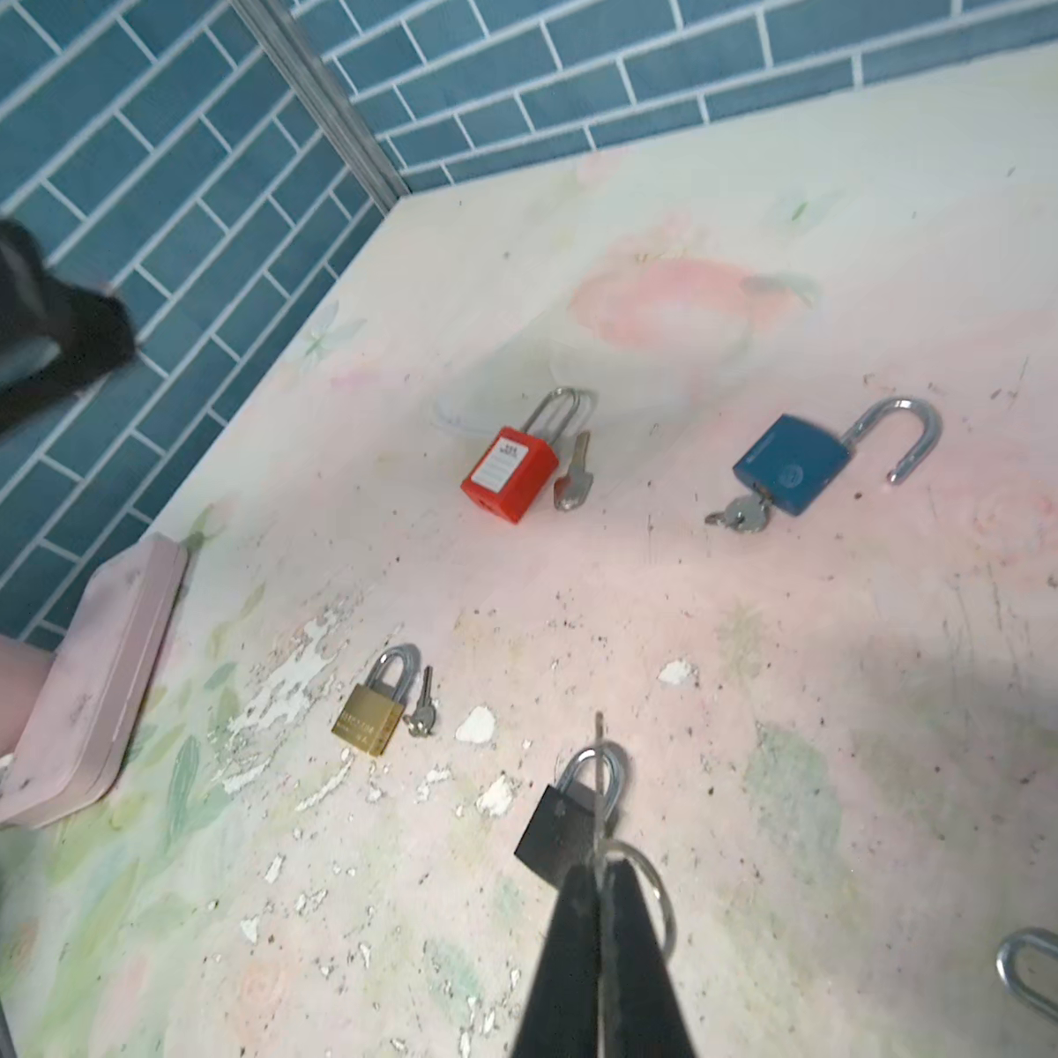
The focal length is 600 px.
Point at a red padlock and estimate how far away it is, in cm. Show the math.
Position in the image: (510, 475)
Edges: (503, 428), (556, 468)
Size in pixels = sqrt((556 - 503)^2 + (468 - 428)^2) = 66 px
Actual size: about 4.0 cm
Depth = focal length * actual size / size in pixels = 600 * 4.0 / 66 = 36.4 cm
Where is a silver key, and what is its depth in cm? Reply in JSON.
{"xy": [746, 512], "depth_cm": 27.3}
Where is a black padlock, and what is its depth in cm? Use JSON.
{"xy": [552, 850], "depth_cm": 22.9}
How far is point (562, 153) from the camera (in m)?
0.604
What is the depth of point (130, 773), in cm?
39.3
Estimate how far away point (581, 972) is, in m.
0.071
